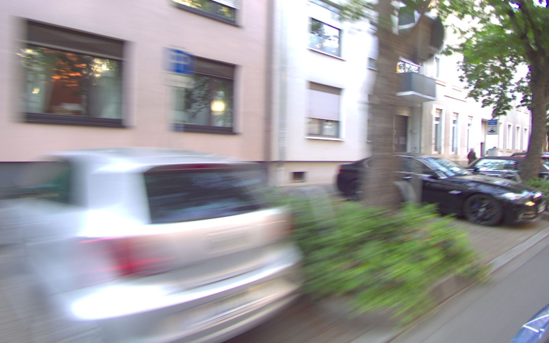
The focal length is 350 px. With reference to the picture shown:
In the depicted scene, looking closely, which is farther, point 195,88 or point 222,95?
point 195,88

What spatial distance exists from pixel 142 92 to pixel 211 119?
2146mm

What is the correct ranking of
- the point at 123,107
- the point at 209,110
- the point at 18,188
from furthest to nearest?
1. the point at 209,110
2. the point at 123,107
3. the point at 18,188

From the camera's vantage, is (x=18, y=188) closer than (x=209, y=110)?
Yes

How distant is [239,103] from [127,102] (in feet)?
10.7

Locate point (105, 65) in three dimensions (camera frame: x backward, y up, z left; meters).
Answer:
(-7.97, 2.42, 4.03)

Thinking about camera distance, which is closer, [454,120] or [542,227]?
[542,227]

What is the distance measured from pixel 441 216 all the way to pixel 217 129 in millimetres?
5950

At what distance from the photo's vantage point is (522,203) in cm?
719

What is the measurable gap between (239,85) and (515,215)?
282 inches

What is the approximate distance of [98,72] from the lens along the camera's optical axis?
25.8ft

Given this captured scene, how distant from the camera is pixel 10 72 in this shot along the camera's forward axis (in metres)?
6.22

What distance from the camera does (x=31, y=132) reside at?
21.5ft

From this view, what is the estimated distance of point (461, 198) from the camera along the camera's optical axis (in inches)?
310

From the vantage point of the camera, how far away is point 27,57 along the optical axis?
6.92 meters

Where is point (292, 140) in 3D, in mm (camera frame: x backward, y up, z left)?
(-11620, 1005, -583)

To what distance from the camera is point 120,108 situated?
795cm

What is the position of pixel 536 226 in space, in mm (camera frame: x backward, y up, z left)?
(-7553, -1077, -5343)

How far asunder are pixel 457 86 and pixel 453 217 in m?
15.7

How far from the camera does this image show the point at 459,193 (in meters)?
7.86

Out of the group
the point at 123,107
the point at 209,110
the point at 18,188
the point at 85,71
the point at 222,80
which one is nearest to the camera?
the point at 18,188

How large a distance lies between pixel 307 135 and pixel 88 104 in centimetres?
702

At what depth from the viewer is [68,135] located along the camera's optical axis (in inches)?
275
